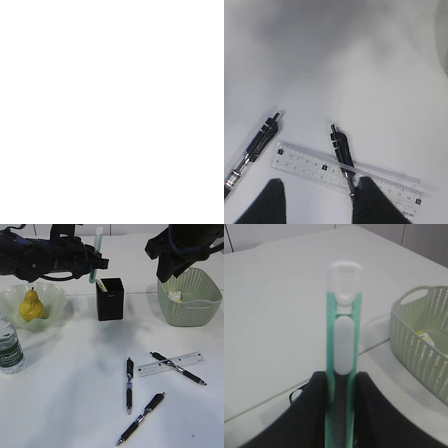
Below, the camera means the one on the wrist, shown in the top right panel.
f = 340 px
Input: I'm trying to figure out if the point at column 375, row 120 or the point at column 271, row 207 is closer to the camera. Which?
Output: the point at column 271, row 207
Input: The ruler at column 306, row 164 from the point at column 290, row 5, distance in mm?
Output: about 171 mm
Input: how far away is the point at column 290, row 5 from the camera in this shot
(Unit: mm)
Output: about 363 mm
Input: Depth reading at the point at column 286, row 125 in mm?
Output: about 357 mm
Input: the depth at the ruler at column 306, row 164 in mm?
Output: about 354 mm
